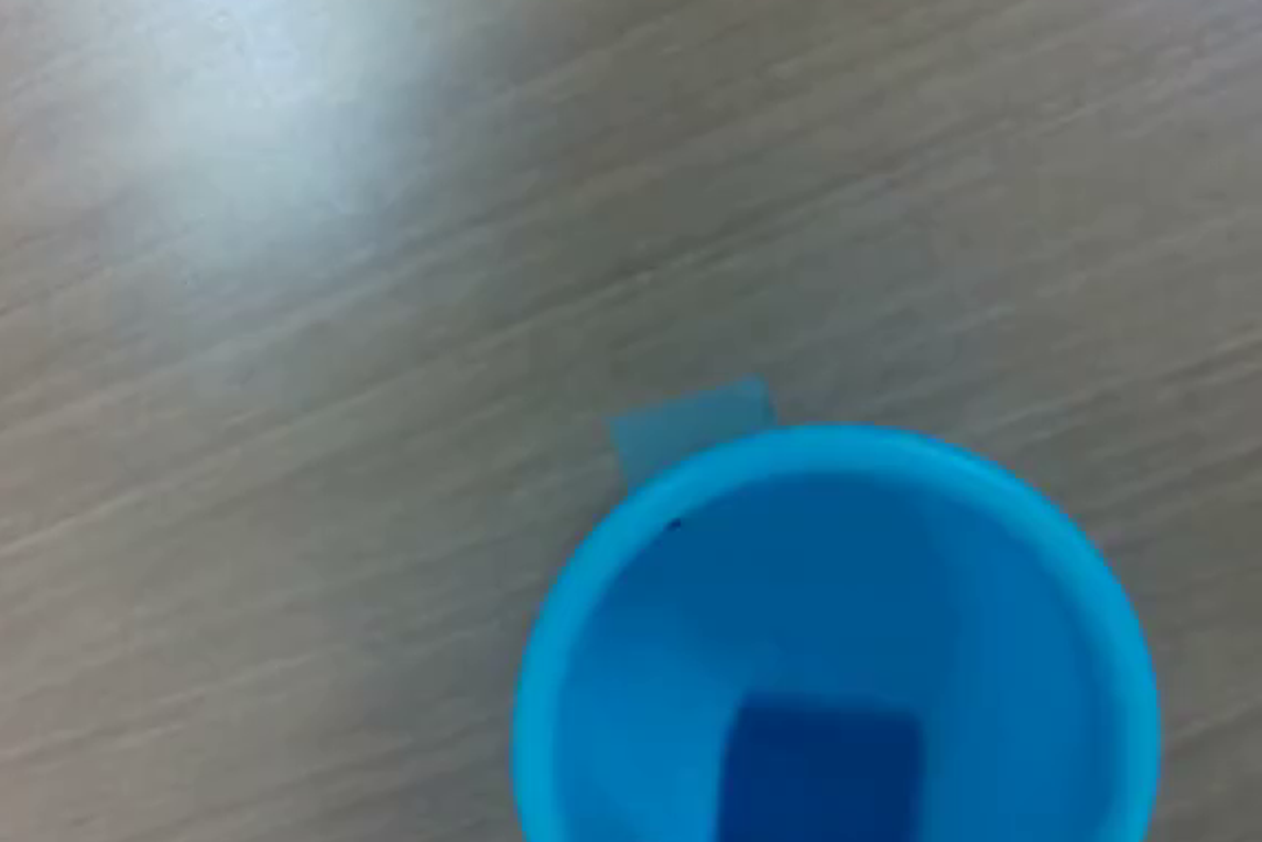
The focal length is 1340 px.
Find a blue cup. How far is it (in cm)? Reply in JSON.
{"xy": [877, 569], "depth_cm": 27.4}
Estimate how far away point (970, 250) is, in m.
0.273
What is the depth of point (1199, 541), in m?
0.278
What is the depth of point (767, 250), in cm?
27.4
